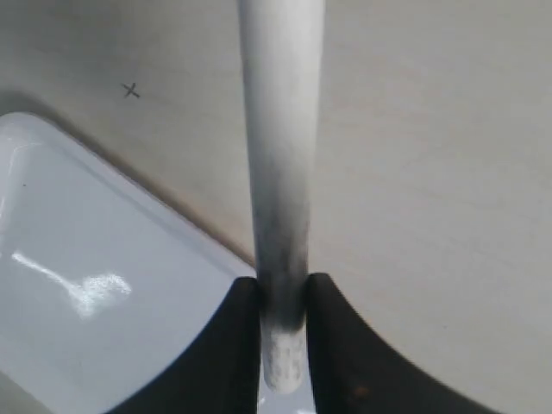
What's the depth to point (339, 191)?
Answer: 7.4 in
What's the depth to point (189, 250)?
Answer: 8.7 in
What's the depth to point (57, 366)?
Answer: 11.5 in
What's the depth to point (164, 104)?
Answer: 7.9 in
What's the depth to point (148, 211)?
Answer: 8.7 in
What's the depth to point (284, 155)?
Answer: 3.2 in
